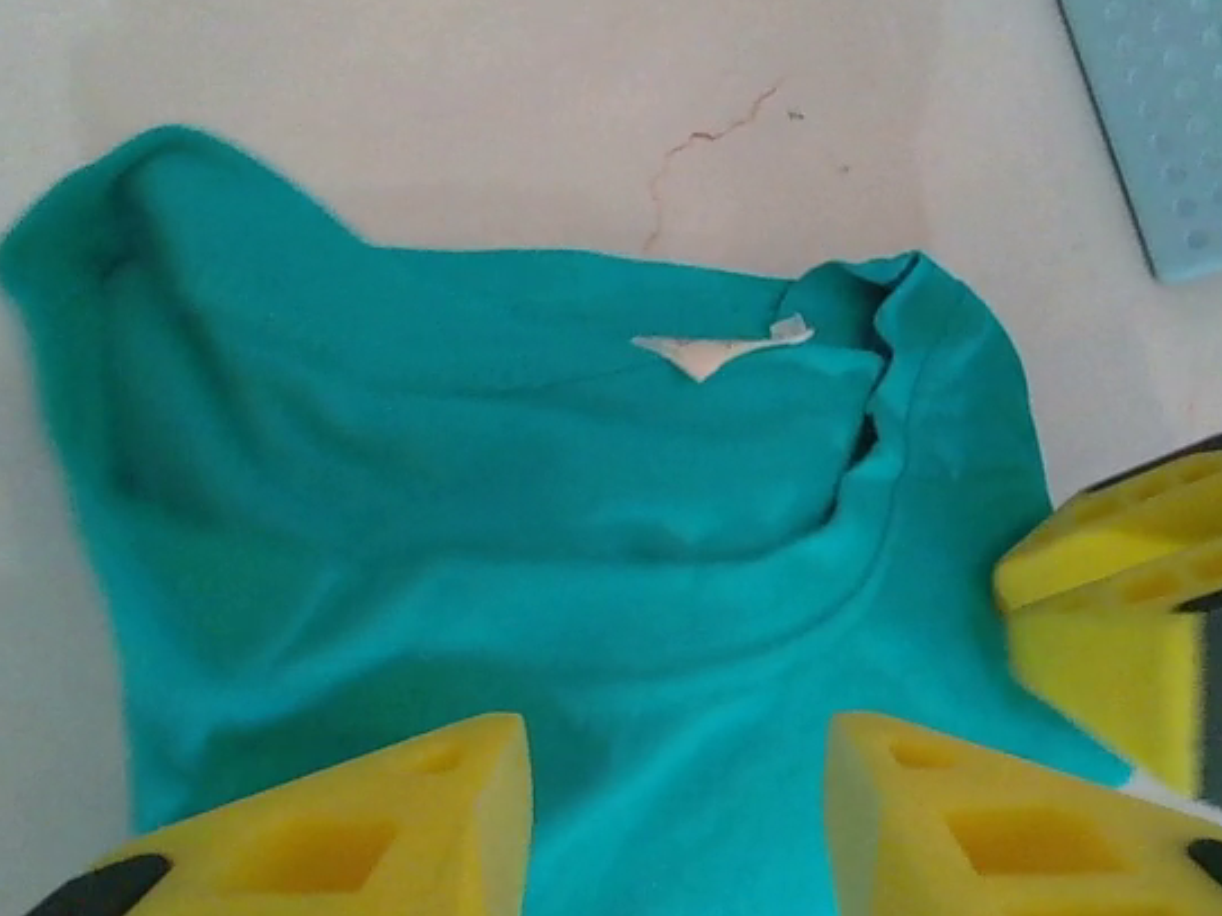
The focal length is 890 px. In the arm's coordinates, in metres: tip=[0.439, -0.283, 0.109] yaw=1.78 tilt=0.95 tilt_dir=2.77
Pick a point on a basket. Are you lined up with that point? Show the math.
Basket: pixel (1202, 48)
Spot straight below the gripper: (382, 735)
Error right in the image ≈ 0.296 m
Error up in the image ≈ 0.260 m
Image right, in the arm's axes = (cos(yaw), sin(yaw)) = (cos(1.78), sin(1.78)) = (-0.208, 0.978)
Image up, in the arm's axes = (-sin(yaw), cos(yaw)) = (-0.978, -0.208)
Move = error right × image right + error up × image up = 0.296 × (-0.208, 0.978) + 0.260 × (-0.978, -0.208) = (-0.316, 0.235) m
Goal = tip + move = (0.439, -0.283) + (-0.316, 0.235) = (0.123, -0.048) m
Length of the move = √((-0.316)² + 0.235²) = 0.394 m
Lined up (within 0.02 m)? 0.394 ≥ 0.02, so no
